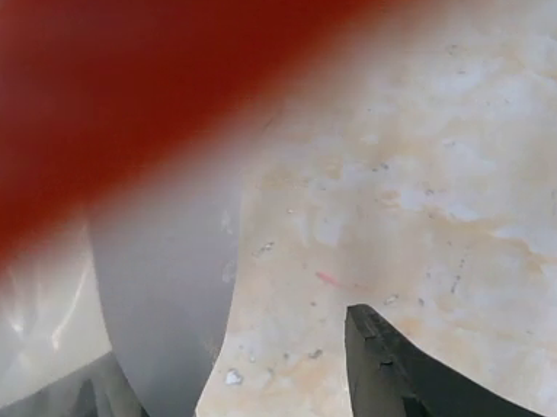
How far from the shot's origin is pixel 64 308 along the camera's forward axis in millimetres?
291

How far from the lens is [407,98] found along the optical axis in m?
0.244

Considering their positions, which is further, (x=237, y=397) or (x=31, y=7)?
(x=31, y=7)

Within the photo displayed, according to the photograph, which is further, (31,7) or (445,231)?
(31,7)

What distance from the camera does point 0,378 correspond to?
29.7cm

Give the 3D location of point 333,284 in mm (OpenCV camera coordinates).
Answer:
(25, 34, 254)

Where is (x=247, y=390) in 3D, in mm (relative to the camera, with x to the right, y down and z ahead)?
(-15, 87, 267)

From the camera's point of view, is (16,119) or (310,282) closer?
(310,282)

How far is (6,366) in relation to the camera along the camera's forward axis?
0.973 feet

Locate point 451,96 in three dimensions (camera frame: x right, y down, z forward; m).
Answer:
(0.072, -0.046, 0.239)

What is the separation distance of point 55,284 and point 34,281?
12 millimetres

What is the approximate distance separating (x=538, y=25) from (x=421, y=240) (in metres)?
0.098

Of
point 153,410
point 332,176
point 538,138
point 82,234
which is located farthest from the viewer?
point 82,234

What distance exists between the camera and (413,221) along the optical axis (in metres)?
0.244

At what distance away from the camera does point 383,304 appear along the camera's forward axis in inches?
9.76

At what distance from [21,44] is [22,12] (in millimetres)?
16

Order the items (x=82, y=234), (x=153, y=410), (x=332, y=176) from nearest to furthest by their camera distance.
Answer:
(x=153, y=410) → (x=332, y=176) → (x=82, y=234)

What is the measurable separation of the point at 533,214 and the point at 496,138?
34 millimetres

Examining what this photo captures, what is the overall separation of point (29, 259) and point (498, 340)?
9.02 inches

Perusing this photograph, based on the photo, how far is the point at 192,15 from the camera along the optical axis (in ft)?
0.881

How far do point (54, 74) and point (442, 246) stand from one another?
20.4cm

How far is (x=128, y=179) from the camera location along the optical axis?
0.281 m

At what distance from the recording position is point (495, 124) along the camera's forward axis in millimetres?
234
